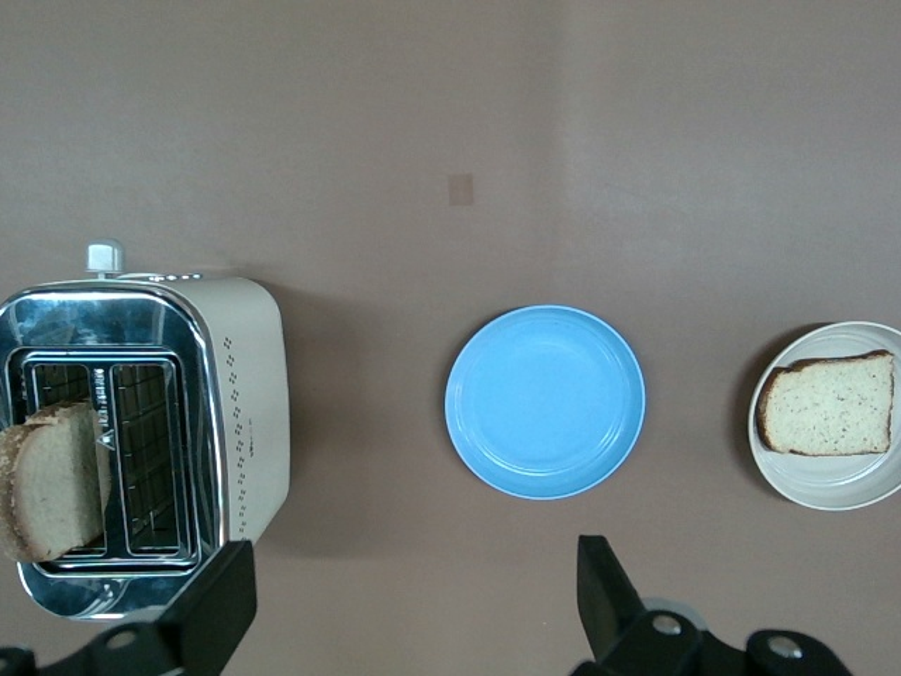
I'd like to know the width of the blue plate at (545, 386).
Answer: My estimate is 19.8 cm.
